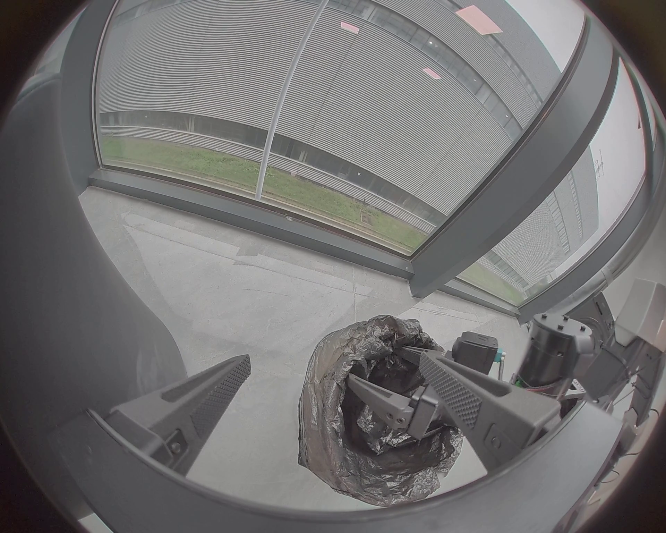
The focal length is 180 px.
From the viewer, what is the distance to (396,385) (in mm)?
270

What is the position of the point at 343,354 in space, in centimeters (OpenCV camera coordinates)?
(1.1, 9.5, 18.5)

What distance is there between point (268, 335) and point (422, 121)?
0.65 metres

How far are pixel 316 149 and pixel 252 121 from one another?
0.621ft

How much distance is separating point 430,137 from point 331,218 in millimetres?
394

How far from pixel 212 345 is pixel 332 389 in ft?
1.00

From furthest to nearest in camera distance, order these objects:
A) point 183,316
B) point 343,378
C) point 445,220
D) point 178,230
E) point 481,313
point 481,313 > point 445,220 > point 178,230 > point 183,316 > point 343,378

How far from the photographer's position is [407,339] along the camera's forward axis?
0.735ft

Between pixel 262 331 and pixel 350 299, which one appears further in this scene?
pixel 350 299

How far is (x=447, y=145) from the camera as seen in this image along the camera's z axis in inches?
15.40

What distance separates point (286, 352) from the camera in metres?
0.38

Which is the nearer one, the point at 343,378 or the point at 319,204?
the point at 343,378

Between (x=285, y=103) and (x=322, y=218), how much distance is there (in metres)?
0.36

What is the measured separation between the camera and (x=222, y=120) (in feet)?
1.14

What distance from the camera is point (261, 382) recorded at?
1.051 feet

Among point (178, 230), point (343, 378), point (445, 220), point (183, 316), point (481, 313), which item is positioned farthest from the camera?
point (481, 313)

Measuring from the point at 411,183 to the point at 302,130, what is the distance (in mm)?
346

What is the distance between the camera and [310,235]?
1.880 ft

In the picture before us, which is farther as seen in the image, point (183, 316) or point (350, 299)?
point (350, 299)

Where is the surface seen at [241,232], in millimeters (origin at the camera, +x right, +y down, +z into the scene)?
(-284, -109, 521)

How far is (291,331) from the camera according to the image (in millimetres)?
415

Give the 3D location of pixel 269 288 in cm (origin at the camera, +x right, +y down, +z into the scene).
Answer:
(-16.9, 5.4, 45.8)

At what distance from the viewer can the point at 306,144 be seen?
420mm
